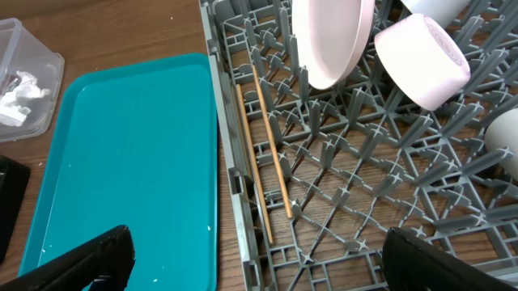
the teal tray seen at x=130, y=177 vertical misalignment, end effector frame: 6.1 in down
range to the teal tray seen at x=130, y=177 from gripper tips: 15.4 in
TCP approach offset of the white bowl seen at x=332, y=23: 12.0 in
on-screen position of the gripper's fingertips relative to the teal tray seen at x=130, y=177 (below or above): below
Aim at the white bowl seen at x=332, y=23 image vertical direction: up
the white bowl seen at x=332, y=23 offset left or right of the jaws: 3.8 in right
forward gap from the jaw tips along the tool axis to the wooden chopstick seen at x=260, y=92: 13.1 in
